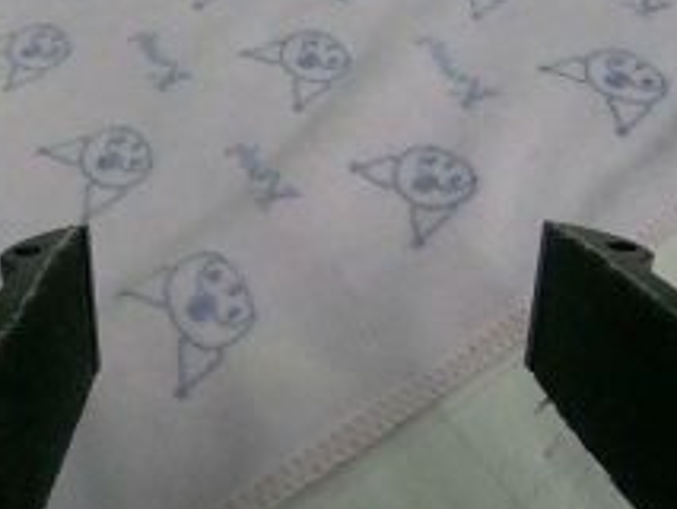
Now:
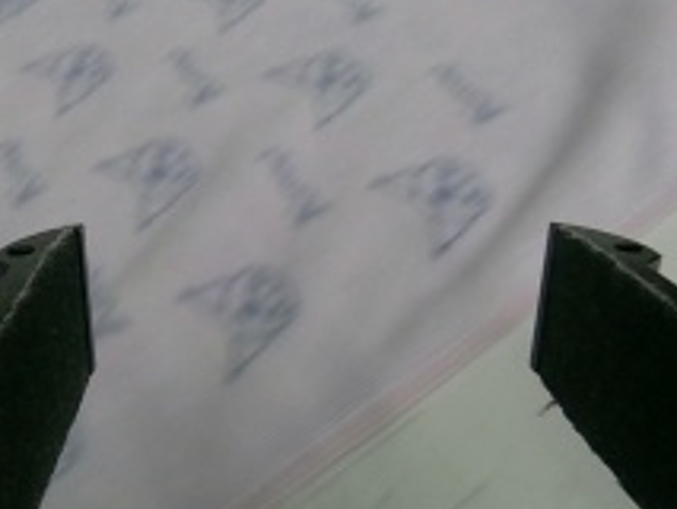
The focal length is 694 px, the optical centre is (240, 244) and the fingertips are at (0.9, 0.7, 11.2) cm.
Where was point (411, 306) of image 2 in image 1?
[602, 179]
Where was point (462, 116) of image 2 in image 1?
[624, 9]
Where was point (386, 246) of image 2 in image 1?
[565, 124]
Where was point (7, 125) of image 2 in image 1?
[142, 19]
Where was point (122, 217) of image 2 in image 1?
[275, 100]
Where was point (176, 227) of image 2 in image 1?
[335, 105]
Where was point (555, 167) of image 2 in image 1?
out of view
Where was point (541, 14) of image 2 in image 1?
out of view
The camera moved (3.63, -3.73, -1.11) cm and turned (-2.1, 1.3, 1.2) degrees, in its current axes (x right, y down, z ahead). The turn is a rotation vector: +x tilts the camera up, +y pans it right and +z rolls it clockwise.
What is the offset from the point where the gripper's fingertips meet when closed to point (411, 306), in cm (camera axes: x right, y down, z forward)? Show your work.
In image 1: (602, 179)
Lens distortion: small
With the camera's turn undone = (602, 179) rotated by (2.1, -1.3, -1.2) degrees = (582, 147)
Shift in x = 582 - 411 = 171 px
Pixels from centre = 582 - 240 = 342 px
Depth = (focal length · move right - pixels from centre · move ahead) / shift = (694 · 3.63 - 342 · (-1.11)) / 171 = (2519.22 - (-379.62)) / 171 = 2898.84 / 171 = 17.0 cm
Right of the camera = (x - centre x) · depth / focal length = (411 - 240) · 17.0 / 694 = 4.2 cm
Down from the camera = (y - centre y) · depth / focal length = (306 - 244) · 17.0 / 694 = 1.5 cm
From the fingertips = (right, down, depth) - fingertips = (4.2, 1.5, 17.0) - (0.9, 0.7, 11.2) = (3.3, 0.8, 5.8) cm
Would the fingertips close on that exact spot? no
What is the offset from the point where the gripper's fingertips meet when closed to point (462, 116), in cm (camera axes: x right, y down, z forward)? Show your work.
In image 1: (624, 9)
Lens distortion: small
With the camera's turn undone = (624, 9) rotated by (2.1, -1.3, -1.2) degrees = (603, -25)
Shift in x = 603 - 462 = 141 px
Pixels from centre = 603 - 240 = 363 px
Depth = (focal length · move right - pixels from centre · move ahead) / shift = (694 · 3.63 - 363 · (-1.11)) / 141 = (2519.22 - (-402.93)) / 141 = 2922.15 / 141 = 20.7 cm
Right of the camera = (x - centre x) · depth / focal length = (462 - 240) · 20.7 / 694 = 6.6 cm
Down from the camera = (y - centre y) · depth / focal length = (116 - 244) · 20.7 / 694 = -3.8 cm
From the fingertips = (right, down, depth) - fingertips = (6.6, -3.8, 20.7) - (0.9, 0.7, 11.2) = (5.7, -4.5, 9.5) cm
Would the fingertips close on that exact spot? no
